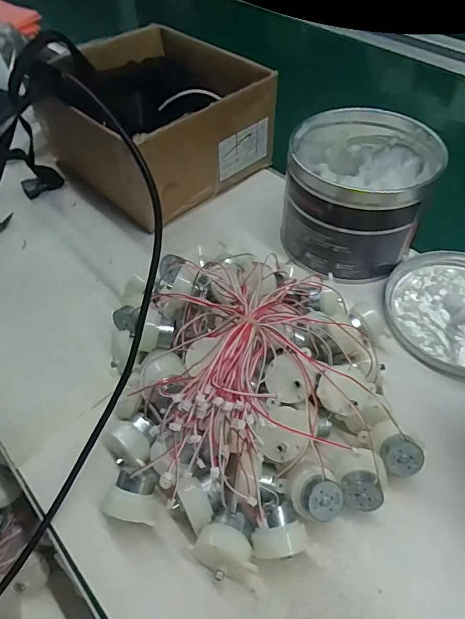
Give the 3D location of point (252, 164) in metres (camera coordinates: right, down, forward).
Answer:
(0.023, -0.168, 0.484)

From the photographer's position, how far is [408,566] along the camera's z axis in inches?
9.88

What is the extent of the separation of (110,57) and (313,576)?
21.74 inches

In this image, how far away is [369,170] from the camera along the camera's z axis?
424 mm

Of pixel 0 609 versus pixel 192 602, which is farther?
pixel 0 609

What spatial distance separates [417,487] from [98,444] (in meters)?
0.21

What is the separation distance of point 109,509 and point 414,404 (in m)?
0.23

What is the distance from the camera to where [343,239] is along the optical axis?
376 mm

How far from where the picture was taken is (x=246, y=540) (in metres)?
0.24

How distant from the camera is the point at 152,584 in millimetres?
250

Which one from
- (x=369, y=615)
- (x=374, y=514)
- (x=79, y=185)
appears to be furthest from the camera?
(x=79, y=185)

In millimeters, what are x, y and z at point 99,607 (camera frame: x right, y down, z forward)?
(-77, 173, 243)

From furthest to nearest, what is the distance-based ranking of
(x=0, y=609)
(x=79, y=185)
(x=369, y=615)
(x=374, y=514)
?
1. (x=79, y=185)
2. (x=0, y=609)
3. (x=374, y=514)
4. (x=369, y=615)

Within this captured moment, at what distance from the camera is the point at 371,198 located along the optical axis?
0.35m

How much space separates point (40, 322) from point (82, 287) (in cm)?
5.0

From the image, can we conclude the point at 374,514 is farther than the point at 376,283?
No

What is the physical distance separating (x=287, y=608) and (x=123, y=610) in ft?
0.31

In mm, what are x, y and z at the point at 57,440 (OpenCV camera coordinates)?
(-128, 96, 306)

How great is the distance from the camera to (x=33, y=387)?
0.33 metres

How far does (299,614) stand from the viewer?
0.24 meters

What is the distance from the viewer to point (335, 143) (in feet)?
1.38

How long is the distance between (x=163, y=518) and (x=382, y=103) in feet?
5.70
